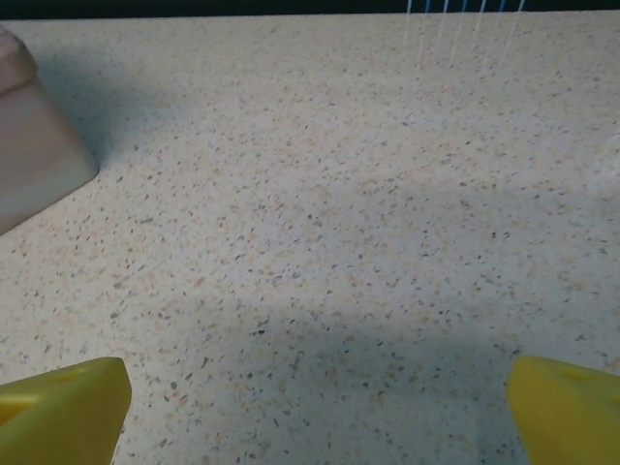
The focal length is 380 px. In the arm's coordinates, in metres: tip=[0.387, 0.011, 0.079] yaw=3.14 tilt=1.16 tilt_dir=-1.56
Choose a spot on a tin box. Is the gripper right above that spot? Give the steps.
Tin box: pixel (39, 160)
Where the gripper would land: (325, 441)
Offset right in the picture ≈ -0.162 m
Offset up in the picture ≈ 0.142 m
Picture right, in the arm's axes = (cos(yaw), sin(yaw)) = (cos(3.14), sin(3.14)) = (-1.000, 0.002)
Picture up, in the arm's axes = (-sin(yaw), cos(yaw)) = (-0.002, -1.000)
Move = offset right * picture right + offset up * picture up = -0.162 * (-1.000, 0.002) + 0.142 * (-0.002, -1.000) = (0.162, -0.142) m
Target = tip + move = (0.387, 0.011) + (0.162, -0.142) = (0.549, -0.131) m
Distance to move = sqrt(0.162^2 + (-0.142)^2) = 0.215 m
Lined up (within 0.02 m)? 0.215 >= 0.02, so no
